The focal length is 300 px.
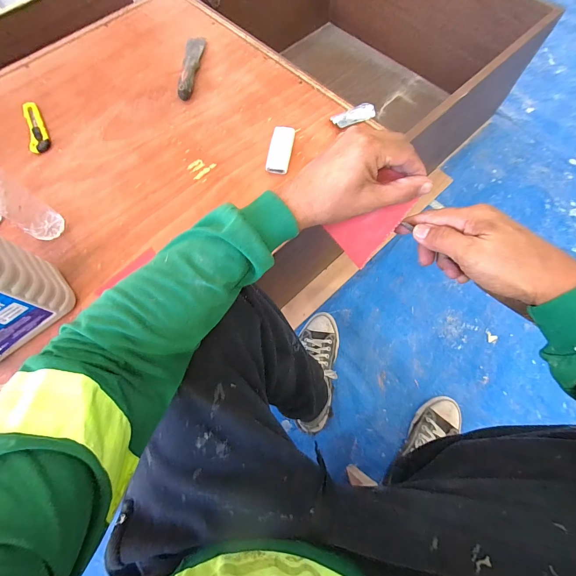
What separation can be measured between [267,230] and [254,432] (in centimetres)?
24.8

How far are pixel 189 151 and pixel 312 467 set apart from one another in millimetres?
579

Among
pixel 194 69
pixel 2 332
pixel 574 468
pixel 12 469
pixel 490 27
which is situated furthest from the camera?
pixel 490 27

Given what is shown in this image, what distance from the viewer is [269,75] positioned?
25.61 inches

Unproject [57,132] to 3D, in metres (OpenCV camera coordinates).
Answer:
(-0.465, -0.314, 0.601)

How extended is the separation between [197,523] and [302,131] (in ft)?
2.13

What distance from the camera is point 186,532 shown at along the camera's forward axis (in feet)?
1.14

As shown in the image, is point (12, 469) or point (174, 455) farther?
point (174, 455)

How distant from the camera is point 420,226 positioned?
1.027 ft

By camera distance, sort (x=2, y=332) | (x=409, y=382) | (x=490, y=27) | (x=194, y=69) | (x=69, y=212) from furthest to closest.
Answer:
1. (x=490, y=27)
2. (x=409, y=382)
3. (x=194, y=69)
4. (x=69, y=212)
5. (x=2, y=332)

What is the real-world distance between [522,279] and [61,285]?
1.879 ft

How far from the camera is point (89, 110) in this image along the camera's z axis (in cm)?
62.5

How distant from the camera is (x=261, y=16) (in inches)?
37.74

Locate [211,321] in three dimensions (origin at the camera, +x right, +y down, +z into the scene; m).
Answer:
(-0.081, 0.035, 0.314)

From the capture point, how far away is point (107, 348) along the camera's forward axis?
0.26m

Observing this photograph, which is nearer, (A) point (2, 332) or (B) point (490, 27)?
(A) point (2, 332)

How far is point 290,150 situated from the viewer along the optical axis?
57.2 centimetres

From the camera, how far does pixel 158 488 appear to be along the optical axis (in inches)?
14.10

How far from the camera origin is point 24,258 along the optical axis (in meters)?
0.41

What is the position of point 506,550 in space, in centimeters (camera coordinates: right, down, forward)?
(20.3, 24.5, 27.8)

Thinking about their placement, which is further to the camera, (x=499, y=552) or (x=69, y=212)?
(x=69, y=212)

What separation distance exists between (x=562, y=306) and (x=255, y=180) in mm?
480

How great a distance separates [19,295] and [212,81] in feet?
1.84
